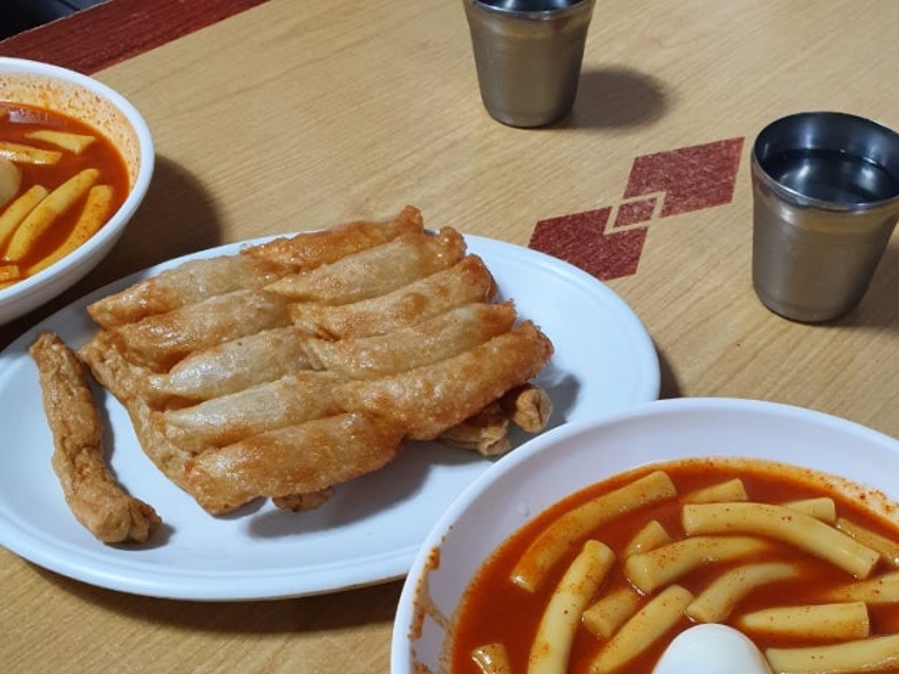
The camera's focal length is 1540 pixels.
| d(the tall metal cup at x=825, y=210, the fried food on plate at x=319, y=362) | 20cm |
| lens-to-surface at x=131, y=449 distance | 56cm |
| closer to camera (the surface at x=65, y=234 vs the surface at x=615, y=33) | the surface at x=65, y=234 |
